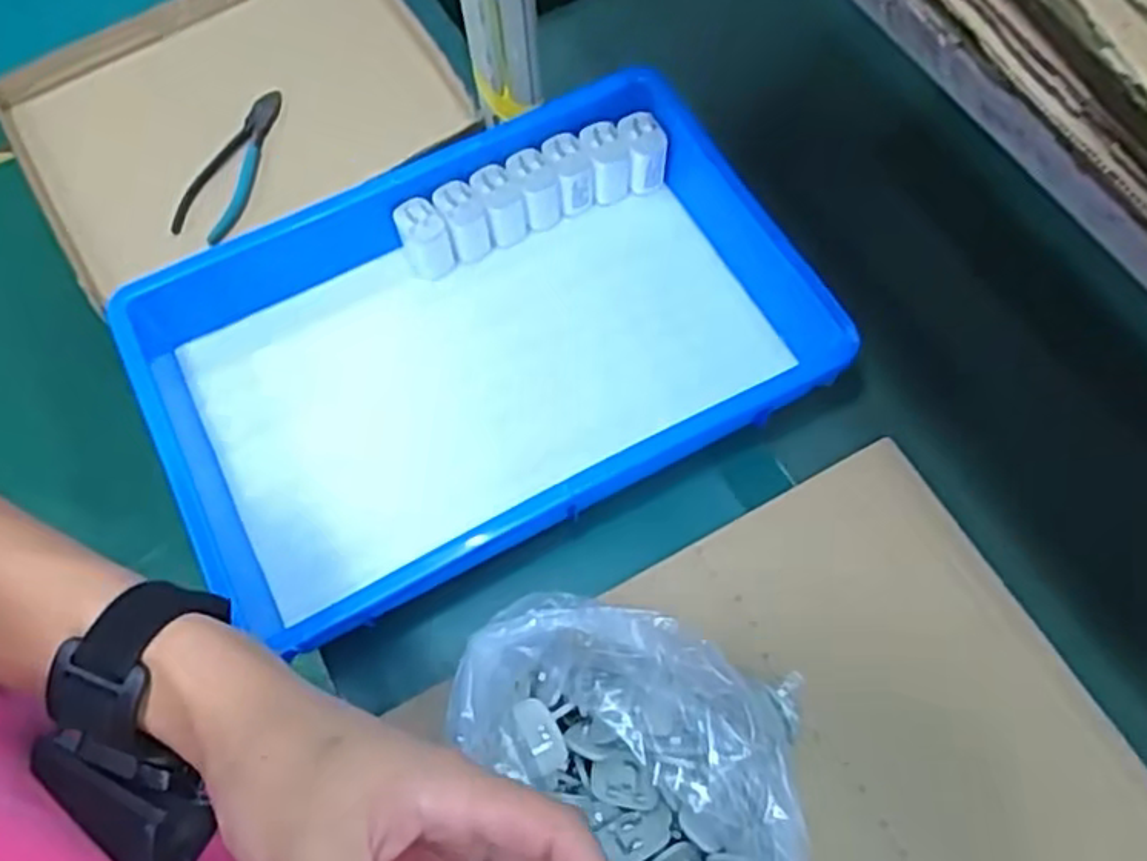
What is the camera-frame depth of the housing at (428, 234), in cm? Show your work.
Edge pixels: (411, 198), (437, 279)
Physical size across the line of sight ≈ 6.5 cm
Size in the image = √((437 − 411)² + (279 − 198)²) = 85 px
Focal length ≈ 920 px
Distance from the camera = focal length × physical size ÷ size in the image = 920 × 6.5 ÷ 85 = 70.4 cm
